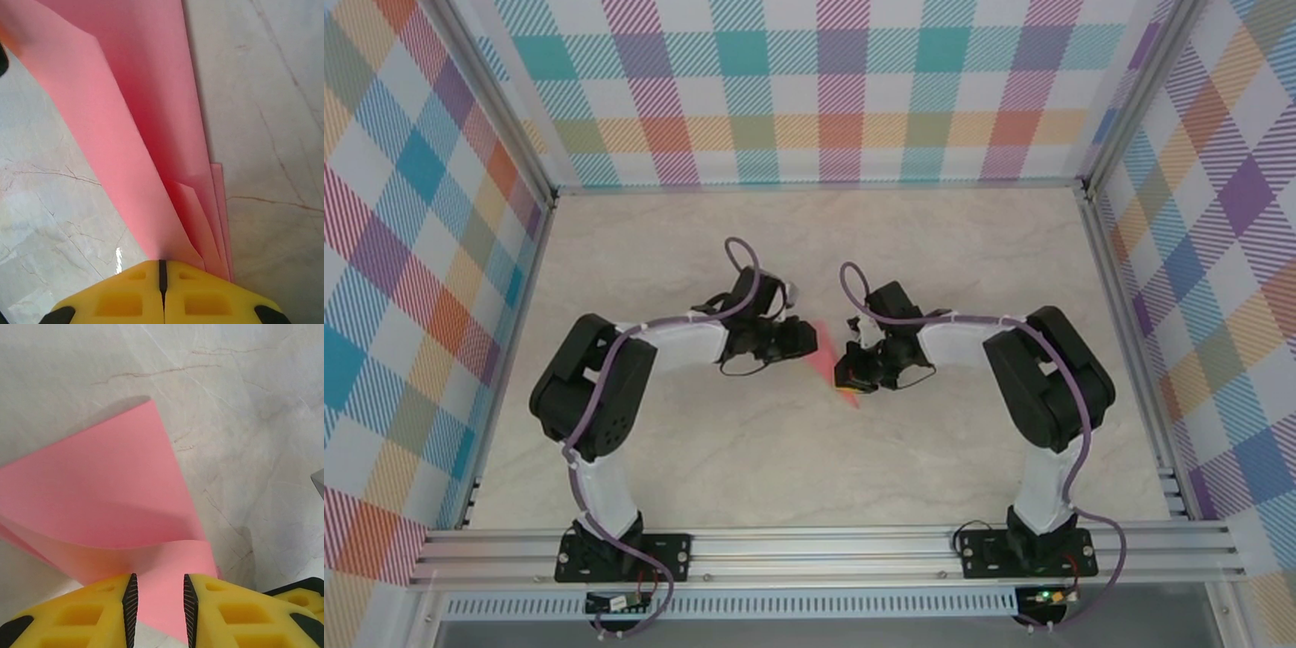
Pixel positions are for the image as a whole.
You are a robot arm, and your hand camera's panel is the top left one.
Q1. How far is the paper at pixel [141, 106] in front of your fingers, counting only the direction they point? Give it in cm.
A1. about 0.7cm

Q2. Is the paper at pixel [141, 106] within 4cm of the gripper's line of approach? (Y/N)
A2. N

